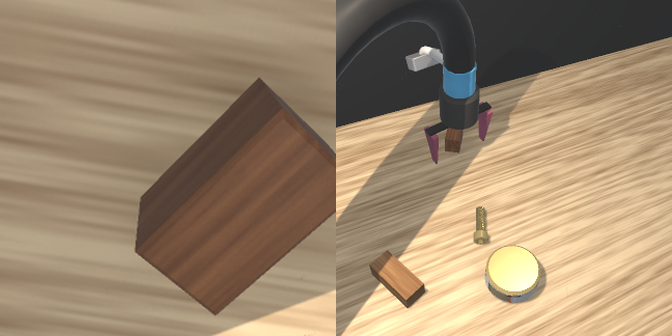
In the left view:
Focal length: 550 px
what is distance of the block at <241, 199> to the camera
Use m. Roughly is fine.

Estimated at 0.13 meters.

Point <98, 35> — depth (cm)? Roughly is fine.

I'd estimate 15 centimeters.

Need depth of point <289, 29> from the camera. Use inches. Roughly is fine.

Depth: 6 inches.

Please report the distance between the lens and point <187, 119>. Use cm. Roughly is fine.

Looks like 16 centimeters.

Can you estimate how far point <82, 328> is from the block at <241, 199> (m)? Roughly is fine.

I get 0.09 meters.

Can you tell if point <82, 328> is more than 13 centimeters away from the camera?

Yes

